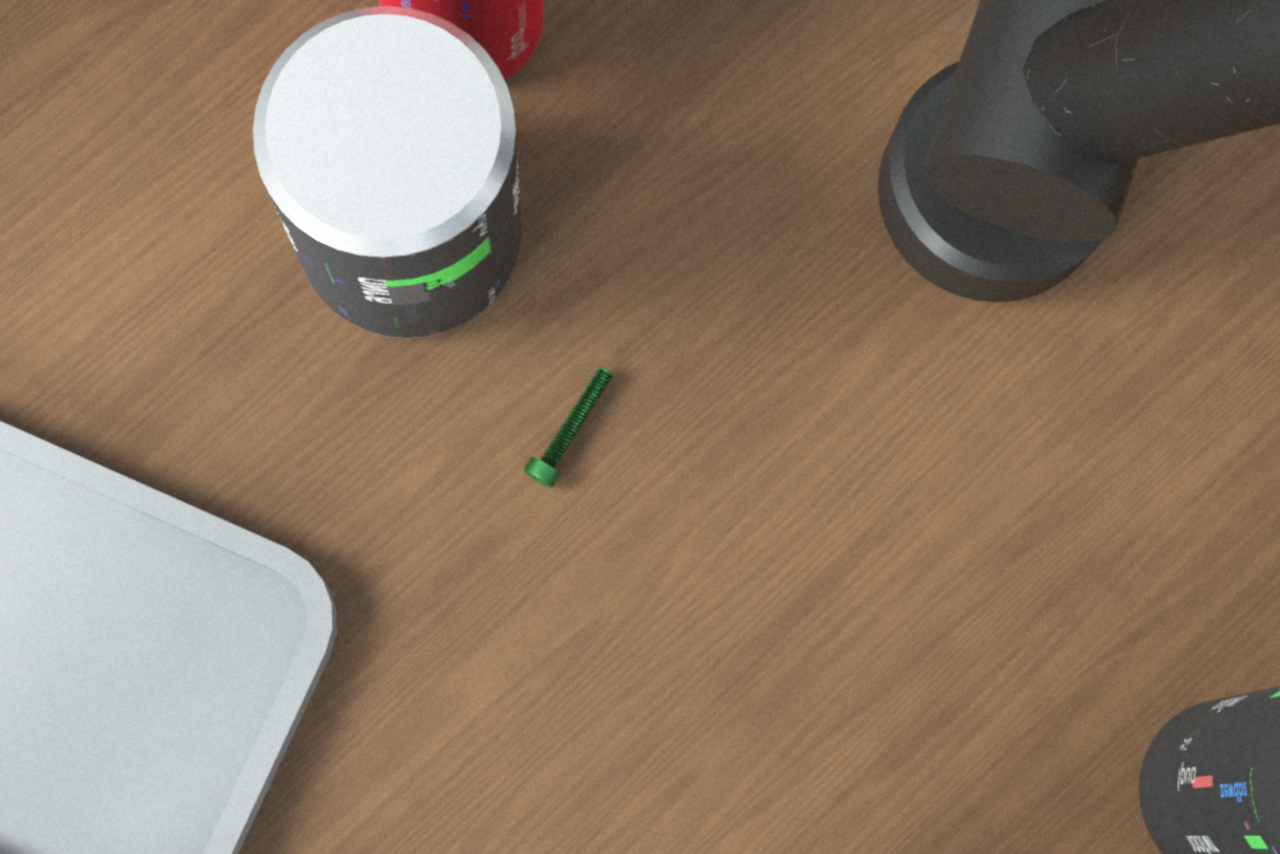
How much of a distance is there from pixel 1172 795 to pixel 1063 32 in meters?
0.231

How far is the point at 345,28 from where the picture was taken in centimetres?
61.7

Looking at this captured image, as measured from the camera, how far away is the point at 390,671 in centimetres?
69.3

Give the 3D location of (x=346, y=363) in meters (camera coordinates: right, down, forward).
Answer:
(-0.096, -0.021, 0.711)

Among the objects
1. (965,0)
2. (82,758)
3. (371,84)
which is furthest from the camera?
(965,0)

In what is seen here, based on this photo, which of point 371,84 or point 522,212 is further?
point 522,212

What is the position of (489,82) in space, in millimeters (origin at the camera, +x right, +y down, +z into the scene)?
(-43, -97, 615)

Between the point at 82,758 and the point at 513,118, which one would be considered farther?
the point at 82,758

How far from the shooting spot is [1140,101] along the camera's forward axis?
570 mm

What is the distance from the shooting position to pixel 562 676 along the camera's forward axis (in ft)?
2.279

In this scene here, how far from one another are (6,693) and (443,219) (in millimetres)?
216

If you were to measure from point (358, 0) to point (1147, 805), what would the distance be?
369mm

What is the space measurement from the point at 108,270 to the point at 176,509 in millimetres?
87

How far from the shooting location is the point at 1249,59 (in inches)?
20.81

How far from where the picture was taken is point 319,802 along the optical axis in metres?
0.685

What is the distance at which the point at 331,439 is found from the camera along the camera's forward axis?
70.6 centimetres

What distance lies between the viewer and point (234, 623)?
2.267 feet

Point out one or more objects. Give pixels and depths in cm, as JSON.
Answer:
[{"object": "bolt", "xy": [567, 431], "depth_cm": 70.1}]
